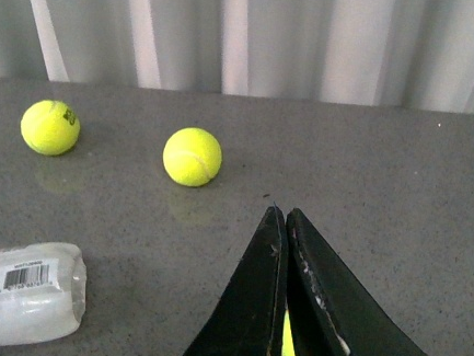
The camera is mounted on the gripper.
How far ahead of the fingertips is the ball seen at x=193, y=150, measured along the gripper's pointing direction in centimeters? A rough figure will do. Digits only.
33
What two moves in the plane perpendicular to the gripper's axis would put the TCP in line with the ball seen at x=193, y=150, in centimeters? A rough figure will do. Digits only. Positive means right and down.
(-6, 20)
